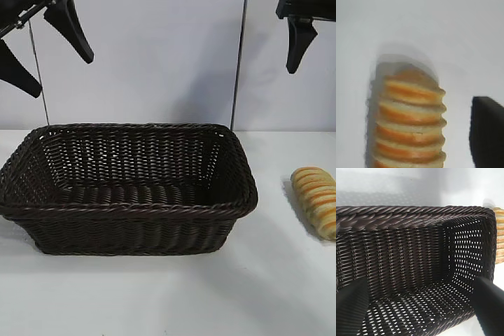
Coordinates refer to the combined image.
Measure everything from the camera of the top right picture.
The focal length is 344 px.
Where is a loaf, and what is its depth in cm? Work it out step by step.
Position in the image: (410, 140)
Opposite edges: (375, 135), (443, 138)
Size in pixels = √((443 − 375)² + (138 − 135)²) = 68 px
Actual size ≈ 5.5 cm
Depth = focal length × actual size ÷ size in pixels = 344 × 5.5 ÷ 68 = 27.8 cm
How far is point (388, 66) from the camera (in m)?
0.30
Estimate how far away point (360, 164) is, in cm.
30.6
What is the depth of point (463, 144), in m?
0.30
